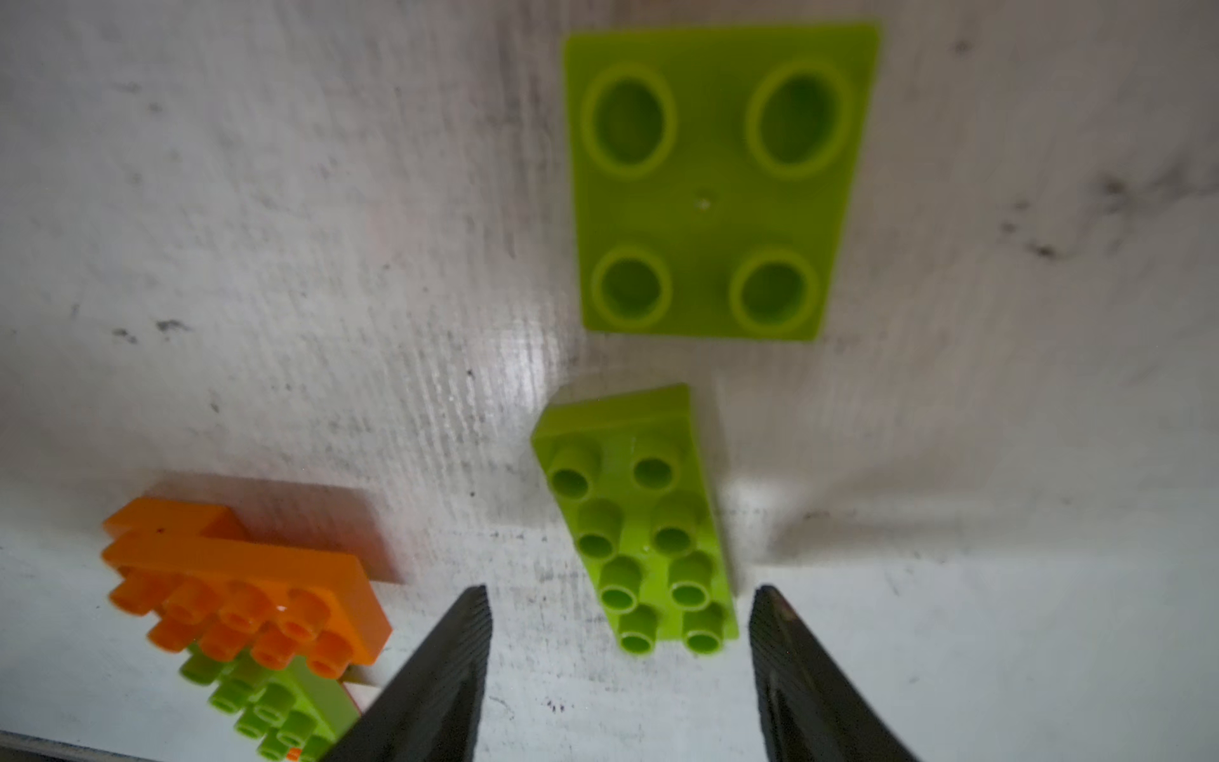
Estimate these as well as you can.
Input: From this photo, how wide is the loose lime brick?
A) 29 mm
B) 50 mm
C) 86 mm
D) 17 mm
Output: A
